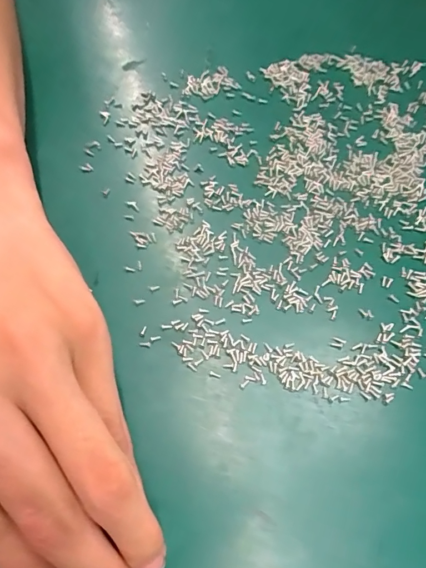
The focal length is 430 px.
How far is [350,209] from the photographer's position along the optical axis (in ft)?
0.672

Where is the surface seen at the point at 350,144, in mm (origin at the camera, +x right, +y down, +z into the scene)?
(66, -66, 222)

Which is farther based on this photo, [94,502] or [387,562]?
[387,562]

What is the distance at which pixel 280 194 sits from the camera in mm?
211

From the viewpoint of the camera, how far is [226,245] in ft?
0.642

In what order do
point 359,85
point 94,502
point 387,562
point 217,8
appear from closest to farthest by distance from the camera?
1. point 94,502
2. point 359,85
3. point 217,8
4. point 387,562

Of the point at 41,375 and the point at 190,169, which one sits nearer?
the point at 41,375

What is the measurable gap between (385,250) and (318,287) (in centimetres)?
3.6

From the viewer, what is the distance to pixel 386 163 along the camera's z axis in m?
0.217

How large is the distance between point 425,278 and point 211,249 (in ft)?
0.297

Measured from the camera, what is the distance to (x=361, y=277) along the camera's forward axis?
0.190m

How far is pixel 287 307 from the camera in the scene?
18.4 centimetres

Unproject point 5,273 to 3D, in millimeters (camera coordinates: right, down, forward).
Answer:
(-59, -2, 119)

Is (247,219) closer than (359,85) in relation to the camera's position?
Yes

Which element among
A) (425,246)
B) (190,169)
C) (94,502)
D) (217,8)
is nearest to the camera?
(94,502)

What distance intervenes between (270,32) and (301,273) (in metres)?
0.296

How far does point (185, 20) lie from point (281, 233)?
1.119 feet

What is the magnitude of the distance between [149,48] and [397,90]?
14.25 inches

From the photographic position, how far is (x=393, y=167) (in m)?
0.217

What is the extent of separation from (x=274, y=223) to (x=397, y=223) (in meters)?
0.055

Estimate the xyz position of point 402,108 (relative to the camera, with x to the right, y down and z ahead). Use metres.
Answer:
(0.094, -0.086, 0.235)

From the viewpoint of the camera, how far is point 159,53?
0.514 m

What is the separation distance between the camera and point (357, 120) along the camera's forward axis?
0.232m
